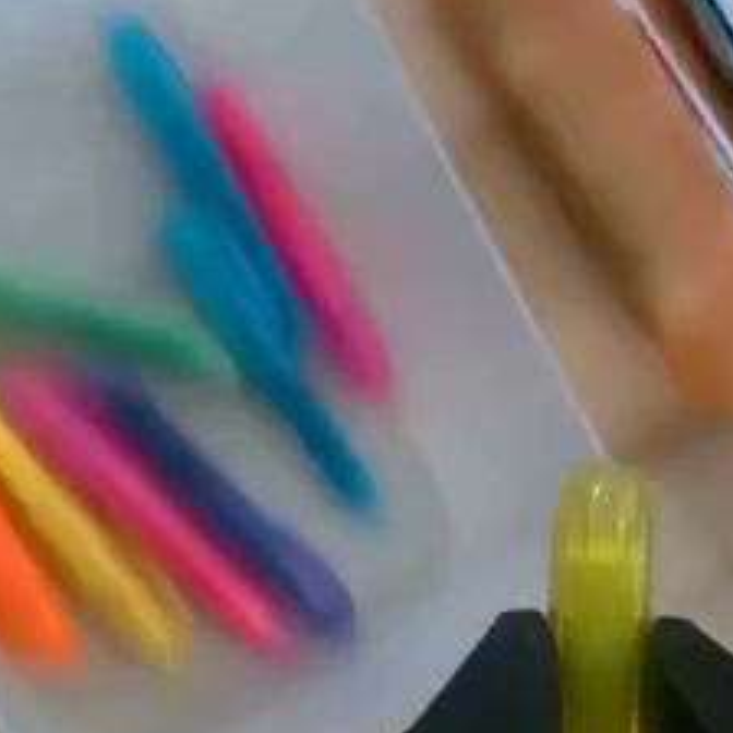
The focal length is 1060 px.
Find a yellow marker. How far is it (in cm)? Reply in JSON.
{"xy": [125, 584], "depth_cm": 23.5}
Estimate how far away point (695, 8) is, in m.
0.329
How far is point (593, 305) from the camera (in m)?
0.312
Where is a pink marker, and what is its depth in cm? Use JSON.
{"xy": [345, 325], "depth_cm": 26.8}
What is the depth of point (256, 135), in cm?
26.5
